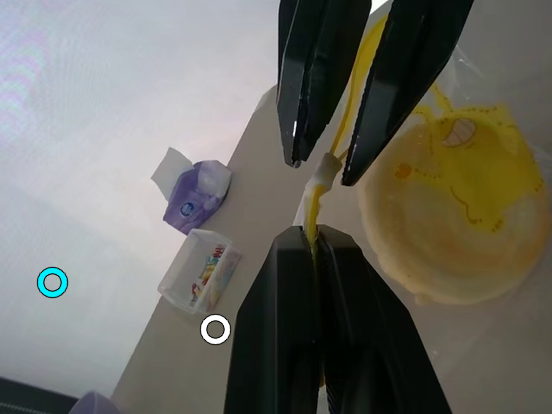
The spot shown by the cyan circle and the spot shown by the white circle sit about 20 in from each other.
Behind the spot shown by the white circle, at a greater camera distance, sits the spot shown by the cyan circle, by 12 in.
